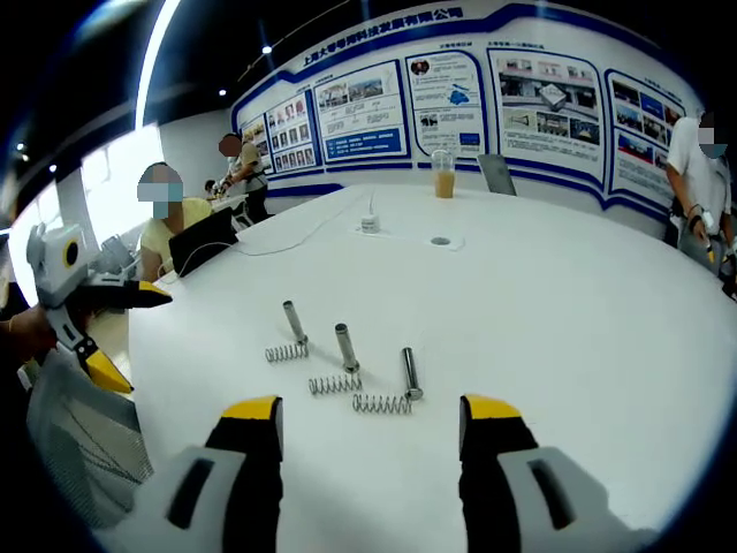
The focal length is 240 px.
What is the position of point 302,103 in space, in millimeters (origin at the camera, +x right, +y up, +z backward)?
(-904, 2335, -2370)

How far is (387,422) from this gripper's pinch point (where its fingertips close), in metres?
0.083

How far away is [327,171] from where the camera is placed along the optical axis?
2.791m

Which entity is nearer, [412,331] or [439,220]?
[412,331]

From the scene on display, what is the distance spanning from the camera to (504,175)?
107.0 centimetres

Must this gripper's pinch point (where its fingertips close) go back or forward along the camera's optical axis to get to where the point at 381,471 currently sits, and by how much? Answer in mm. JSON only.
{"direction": "forward", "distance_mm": 21}

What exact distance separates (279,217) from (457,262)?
707 mm

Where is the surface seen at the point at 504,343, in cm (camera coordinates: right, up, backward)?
(14.9, -6.6, -23.8)

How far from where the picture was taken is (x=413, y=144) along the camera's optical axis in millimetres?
2006

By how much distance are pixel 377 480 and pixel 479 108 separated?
225.0 cm

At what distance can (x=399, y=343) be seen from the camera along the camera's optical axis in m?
0.265

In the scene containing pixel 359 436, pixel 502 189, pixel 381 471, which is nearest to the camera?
pixel 381 471

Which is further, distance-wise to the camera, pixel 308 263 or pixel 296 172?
pixel 296 172

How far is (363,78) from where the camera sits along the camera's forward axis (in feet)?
5.962

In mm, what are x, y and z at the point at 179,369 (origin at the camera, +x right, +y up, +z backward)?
(-274, -119, -246)

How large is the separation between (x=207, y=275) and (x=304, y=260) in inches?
10.63

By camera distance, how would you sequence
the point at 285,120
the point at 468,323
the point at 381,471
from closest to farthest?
the point at 381,471 → the point at 468,323 → the point at 285,120

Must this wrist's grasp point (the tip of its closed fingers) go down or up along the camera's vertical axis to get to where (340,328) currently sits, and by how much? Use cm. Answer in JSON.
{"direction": "up", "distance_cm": 2.1}

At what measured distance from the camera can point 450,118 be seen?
5.421ft

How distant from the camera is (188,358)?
0.264 metres

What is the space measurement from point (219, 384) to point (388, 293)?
10.26 inches

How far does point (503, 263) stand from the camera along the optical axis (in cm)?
38.3

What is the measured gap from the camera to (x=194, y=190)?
3.362 metres

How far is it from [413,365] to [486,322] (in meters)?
0.116

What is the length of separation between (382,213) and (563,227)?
542 millimetres

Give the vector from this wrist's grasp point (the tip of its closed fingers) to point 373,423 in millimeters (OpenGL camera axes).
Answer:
(-3, -58, -61)

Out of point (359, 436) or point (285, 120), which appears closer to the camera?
point (359, 436)
